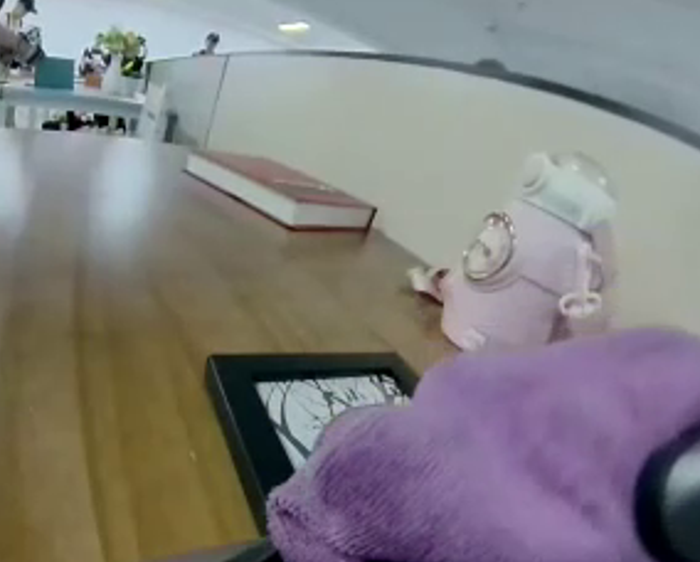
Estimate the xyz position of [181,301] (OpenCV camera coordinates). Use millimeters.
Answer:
(-101, 10, 208)

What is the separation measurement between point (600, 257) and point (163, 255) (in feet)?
1.062

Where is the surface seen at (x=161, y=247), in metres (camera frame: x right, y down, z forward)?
(-0.144, -0.030, 0.267)

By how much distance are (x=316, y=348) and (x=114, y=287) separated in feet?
0.420

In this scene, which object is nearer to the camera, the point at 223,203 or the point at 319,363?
the point at 319,363

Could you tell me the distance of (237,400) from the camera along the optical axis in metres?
0.137

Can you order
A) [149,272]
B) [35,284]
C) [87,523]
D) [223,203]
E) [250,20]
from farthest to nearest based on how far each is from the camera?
[250,20], [223,203], [149,272], [35,284], [87,523]

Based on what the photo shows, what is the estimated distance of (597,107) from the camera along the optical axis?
1.156ft

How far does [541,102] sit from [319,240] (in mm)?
301

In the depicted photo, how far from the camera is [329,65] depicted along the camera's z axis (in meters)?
0.711

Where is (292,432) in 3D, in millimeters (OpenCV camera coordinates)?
(-22, 59, 135)

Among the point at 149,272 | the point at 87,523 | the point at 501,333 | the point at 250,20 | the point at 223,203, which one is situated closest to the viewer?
the point at 87,523

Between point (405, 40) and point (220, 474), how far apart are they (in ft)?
19.111

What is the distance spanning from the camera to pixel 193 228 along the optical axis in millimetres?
329

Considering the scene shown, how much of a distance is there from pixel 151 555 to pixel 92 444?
0.048 metres

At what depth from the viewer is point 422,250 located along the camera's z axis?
51.5 cm

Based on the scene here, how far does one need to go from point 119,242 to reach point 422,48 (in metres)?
5.773

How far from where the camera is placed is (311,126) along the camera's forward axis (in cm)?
73.9

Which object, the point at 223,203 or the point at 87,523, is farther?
the point at 223,203

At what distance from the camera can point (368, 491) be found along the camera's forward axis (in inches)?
3.39

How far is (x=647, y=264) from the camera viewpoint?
1.016 feet

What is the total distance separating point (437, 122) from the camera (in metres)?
0.511

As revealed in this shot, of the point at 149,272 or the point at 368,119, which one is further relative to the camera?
the point at 368,119
